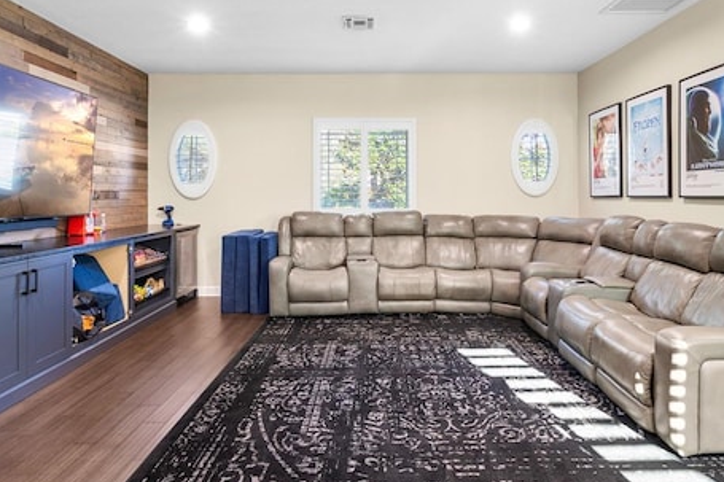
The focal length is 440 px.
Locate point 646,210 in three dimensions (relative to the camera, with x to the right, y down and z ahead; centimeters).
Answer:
(268, -30, 416)

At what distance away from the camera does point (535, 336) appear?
3.96m

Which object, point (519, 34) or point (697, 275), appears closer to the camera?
point (697, 275)

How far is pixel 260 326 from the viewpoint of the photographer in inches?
168

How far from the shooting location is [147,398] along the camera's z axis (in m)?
2.79

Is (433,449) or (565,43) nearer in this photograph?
(433,449)

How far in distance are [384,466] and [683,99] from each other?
3.66m

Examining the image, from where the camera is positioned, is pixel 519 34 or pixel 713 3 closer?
pixel 713 3

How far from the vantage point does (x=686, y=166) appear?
3.58 meters

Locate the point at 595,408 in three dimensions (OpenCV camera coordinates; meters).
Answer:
(1.37, 0.97, 2.69)

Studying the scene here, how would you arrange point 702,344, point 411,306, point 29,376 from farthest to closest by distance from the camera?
point 411,306
point 29,376
point 702,344

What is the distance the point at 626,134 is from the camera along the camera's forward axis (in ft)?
14.4

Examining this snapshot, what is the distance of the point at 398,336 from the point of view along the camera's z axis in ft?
13.0

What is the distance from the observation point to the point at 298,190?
5.40 m

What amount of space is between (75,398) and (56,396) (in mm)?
134

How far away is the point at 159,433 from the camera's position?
2.39 m

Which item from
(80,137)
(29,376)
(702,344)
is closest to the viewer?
(702,344)

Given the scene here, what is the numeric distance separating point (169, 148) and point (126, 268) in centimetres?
194

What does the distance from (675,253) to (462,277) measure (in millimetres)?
1935

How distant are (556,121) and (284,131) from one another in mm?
3368

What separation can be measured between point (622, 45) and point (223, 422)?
191 inches

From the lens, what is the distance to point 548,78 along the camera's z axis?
17.4ft

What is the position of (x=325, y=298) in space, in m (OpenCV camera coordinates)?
(-0.38, 0.57, 4.54)
